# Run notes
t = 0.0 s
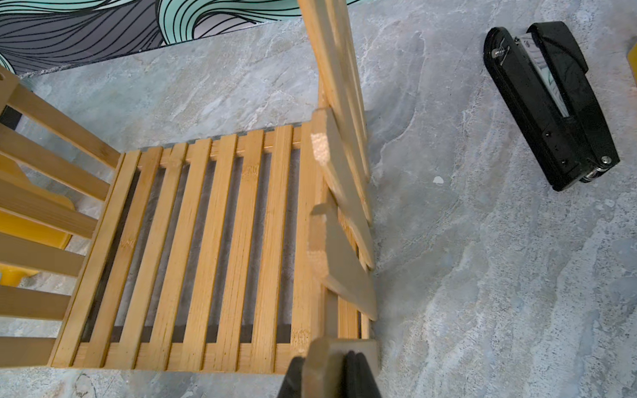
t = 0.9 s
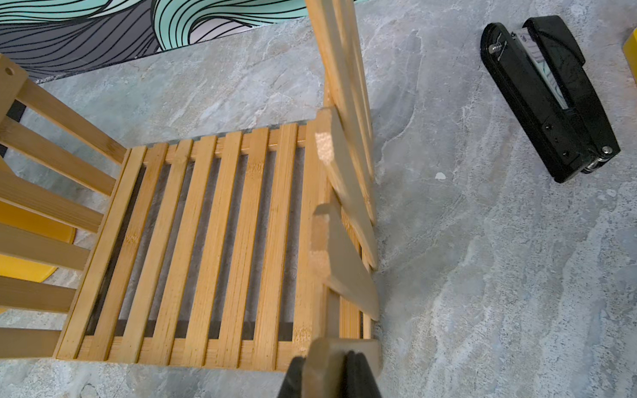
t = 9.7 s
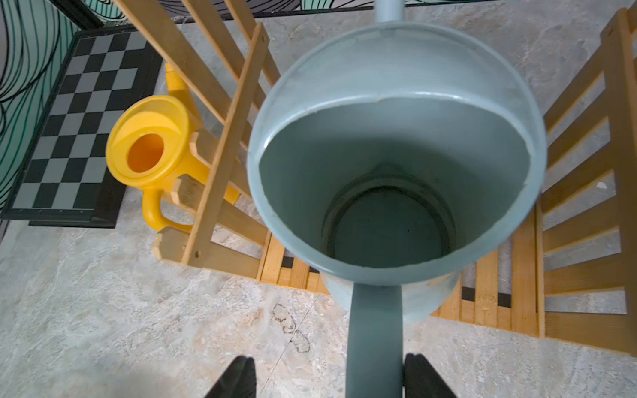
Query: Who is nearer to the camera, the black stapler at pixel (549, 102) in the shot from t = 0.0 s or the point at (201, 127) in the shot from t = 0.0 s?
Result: the black stapler at pixel (549, 102) in the shot from t = 0.0 s
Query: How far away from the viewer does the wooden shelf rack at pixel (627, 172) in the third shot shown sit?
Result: about 17.4 centimetres
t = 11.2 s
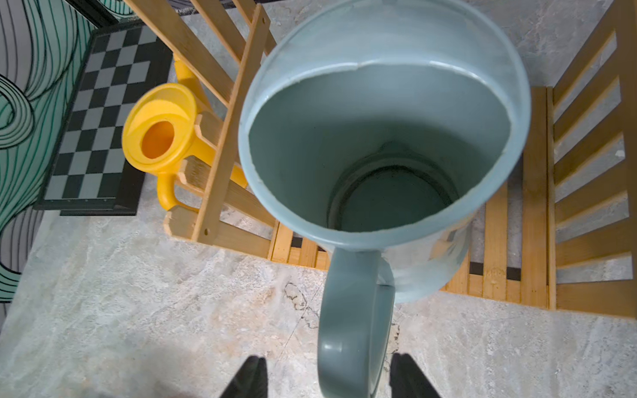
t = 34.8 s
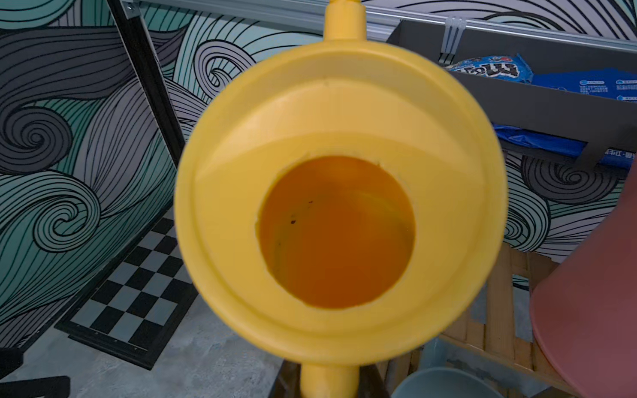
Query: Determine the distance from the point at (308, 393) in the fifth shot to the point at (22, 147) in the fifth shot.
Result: about 58.7 centimetres
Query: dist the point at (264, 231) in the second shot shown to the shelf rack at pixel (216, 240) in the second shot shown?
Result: about 4.3 centimetres
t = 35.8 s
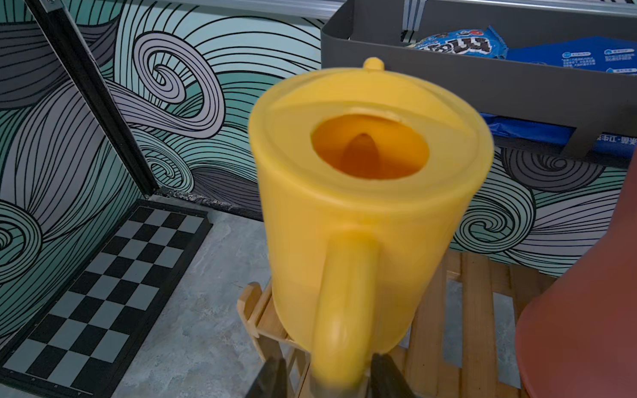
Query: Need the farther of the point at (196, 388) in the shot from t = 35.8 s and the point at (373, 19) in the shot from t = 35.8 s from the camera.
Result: the point at (196, 388) in the shot from t = 35.8 s
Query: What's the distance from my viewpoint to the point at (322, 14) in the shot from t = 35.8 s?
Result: about 33.3 centimetres
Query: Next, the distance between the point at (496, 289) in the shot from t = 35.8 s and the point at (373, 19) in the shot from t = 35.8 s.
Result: about 26.8 centimetres
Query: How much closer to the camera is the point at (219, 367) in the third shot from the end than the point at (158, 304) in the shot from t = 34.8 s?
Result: 13.5 centimetres
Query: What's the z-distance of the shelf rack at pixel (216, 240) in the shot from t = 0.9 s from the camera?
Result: about 26.3 centimetres
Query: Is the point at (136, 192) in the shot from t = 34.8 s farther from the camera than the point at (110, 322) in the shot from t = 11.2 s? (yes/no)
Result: yes
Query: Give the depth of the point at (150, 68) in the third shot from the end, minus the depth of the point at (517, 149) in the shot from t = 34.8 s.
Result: 18.4 centimetres
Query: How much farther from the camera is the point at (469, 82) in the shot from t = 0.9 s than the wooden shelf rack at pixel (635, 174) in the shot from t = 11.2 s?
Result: 11.7 centimetres
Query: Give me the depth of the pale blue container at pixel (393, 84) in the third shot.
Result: about 10.8 centimetres
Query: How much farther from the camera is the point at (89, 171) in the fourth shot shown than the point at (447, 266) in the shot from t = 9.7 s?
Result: 32.0 centimetres
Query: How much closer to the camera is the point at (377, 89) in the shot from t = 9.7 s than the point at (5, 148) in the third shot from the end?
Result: 38.7 centimetres
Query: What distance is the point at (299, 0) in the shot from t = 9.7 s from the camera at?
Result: about 47.4 centimetres
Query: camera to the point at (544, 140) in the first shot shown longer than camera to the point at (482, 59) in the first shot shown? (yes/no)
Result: no
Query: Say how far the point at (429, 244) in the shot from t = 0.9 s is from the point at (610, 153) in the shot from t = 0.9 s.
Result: about 13.8 centimetres
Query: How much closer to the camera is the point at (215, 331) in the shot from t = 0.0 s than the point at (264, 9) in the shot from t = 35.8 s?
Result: 11.2 centimetres
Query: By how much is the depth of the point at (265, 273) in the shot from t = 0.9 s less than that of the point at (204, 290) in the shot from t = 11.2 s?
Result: 12.5 centimetres
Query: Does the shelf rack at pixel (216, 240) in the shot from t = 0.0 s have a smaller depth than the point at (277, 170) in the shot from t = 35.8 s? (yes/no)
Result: no
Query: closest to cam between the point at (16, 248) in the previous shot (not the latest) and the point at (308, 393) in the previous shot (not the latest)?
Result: the point at (308, 393) in the previous shot (not the latest)
